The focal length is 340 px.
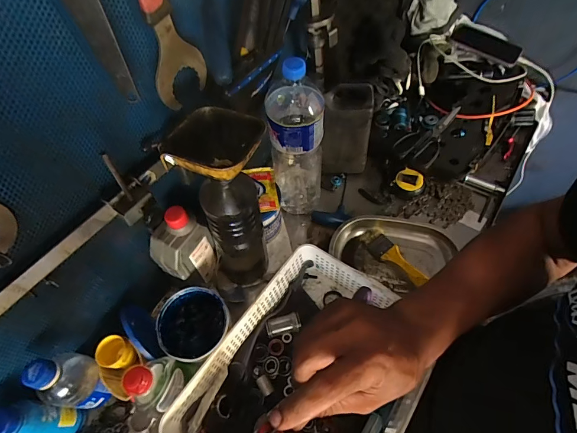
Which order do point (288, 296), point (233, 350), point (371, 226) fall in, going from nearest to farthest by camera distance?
point (233, 350) < point (288, 296) < point (371, 226)

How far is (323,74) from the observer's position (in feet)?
2.055

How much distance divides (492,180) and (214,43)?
590mm

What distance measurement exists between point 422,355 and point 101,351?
1.371 ft

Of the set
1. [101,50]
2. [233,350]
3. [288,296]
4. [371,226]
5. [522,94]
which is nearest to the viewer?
[101,50]

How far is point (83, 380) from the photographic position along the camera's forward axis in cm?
44.5

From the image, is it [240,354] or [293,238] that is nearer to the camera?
[240,354]

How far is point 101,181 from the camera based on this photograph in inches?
15.87

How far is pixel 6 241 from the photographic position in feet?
1.111

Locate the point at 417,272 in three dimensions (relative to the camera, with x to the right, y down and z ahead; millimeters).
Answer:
(211, 93, 563)

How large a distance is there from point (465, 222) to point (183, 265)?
0.510 meters

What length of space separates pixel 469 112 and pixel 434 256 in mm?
324

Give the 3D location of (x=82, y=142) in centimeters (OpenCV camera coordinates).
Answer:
(-22.4, -8.1, 37.3)

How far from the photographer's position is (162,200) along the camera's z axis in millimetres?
483

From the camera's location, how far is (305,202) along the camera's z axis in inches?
25.61

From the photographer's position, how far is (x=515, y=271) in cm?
34.7

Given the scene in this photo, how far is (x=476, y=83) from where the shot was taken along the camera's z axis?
27.94 inches

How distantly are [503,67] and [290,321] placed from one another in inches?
27.21

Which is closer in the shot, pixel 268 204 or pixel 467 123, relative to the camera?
pixel 268 204

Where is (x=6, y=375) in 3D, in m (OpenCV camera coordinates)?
(-0.332, 0.187, 0.403)

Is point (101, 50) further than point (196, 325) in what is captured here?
No

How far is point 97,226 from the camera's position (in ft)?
1.291

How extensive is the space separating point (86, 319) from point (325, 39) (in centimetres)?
56.0
